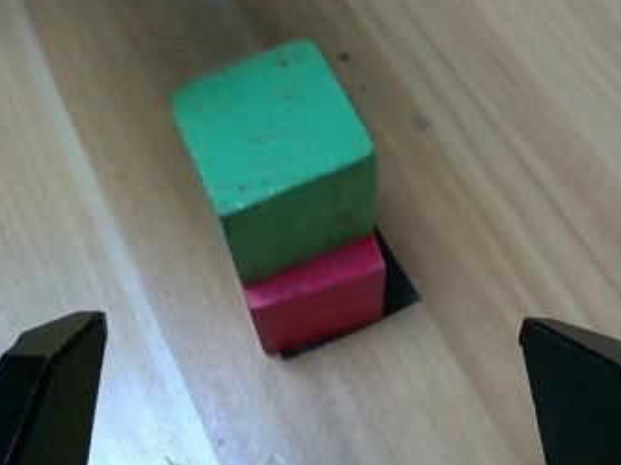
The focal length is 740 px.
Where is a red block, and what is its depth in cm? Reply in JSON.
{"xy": [330, 294], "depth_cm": 21.4}
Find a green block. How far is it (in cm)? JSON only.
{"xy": [276, 138], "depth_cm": 18.2}
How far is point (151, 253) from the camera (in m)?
0.265
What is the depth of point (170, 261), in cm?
26.3
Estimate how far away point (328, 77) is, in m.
0.187
